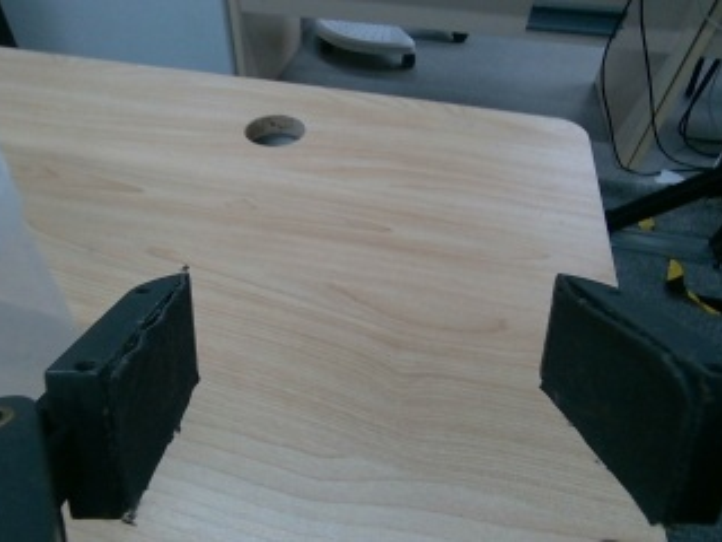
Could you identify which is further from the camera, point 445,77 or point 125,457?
point 445,77

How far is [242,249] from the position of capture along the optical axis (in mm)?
302

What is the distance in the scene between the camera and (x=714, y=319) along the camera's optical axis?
3.589 feet

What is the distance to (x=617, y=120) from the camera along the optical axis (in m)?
1.540

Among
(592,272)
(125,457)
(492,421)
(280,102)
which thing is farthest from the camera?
(280,102)

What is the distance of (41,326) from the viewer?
0.214 metres

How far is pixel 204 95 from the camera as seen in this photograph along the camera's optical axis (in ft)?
1.435

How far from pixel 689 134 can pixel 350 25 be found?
1.165 meters

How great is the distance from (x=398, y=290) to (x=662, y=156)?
1473 mm

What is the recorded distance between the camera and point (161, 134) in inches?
15.38

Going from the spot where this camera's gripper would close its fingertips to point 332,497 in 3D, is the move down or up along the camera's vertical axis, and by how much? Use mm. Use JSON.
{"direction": "down", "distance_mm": 88}

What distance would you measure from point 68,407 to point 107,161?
0.352m

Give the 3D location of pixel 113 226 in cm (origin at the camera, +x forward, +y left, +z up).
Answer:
(31.0, 16.2, 2.9)

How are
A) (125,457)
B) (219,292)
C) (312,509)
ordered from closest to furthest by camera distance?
(125,457), (312,509), (219,292)

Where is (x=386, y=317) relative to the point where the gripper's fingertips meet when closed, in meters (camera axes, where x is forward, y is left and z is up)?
(0.157, -0.013, -0.019)

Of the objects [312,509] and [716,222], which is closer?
[312,509]

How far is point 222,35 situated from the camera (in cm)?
138.5

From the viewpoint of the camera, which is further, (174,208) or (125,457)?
(174,208)

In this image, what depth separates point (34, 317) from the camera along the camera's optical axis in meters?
0.208

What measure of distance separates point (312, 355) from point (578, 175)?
250mm

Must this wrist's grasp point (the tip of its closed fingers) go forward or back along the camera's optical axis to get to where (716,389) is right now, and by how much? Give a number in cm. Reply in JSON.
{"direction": "back", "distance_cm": 4.8}

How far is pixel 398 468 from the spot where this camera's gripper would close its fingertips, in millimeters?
128

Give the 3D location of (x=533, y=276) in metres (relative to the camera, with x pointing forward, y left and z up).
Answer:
(0.298, -0.101, -0.003)

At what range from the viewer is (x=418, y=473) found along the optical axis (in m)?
0.212

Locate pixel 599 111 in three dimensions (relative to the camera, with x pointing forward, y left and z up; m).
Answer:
(1.665, -0.779, 0.524)

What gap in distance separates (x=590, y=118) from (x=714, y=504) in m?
1.784

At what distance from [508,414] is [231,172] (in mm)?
249
